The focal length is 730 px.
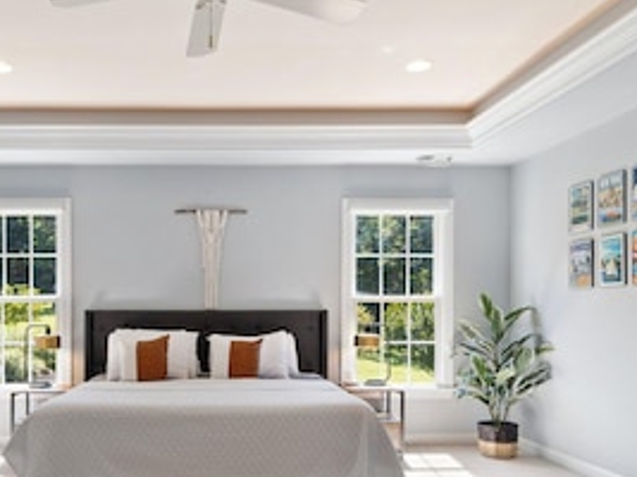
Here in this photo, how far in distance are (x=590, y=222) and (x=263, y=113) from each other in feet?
7.86

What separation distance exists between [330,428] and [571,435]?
2497 mm

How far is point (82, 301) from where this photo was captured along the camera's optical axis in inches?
233

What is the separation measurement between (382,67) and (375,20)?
781mm

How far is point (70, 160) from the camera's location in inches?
229

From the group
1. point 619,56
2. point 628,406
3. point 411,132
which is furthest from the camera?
point 411,132

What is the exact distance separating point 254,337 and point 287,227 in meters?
1.02

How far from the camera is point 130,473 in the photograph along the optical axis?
358cm

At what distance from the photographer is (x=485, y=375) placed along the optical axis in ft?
19.5

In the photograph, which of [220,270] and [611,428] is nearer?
[611,428]

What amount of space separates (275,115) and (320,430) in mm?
2711

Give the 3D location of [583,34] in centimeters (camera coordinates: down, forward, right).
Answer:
(-104, 429, 133)

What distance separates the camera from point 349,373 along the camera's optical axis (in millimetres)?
6185

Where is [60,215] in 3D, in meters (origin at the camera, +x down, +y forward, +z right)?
(-0.20, 5.97, -2.18)

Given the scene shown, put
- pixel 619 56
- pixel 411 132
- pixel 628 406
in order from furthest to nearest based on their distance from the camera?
pixel 411 132 → pixel 628 406 → pixel 619 56

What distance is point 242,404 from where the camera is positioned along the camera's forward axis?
151 inches

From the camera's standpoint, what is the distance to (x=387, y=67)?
15.7 ft

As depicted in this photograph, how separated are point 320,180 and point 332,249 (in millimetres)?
595

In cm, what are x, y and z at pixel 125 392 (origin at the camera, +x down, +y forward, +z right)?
(94, 428, -118)

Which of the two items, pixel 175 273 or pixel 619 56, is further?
pixel 175 273

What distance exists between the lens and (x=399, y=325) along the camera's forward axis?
21.3ft

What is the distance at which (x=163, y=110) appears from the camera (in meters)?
5.51

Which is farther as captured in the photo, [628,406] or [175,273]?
[175,273]
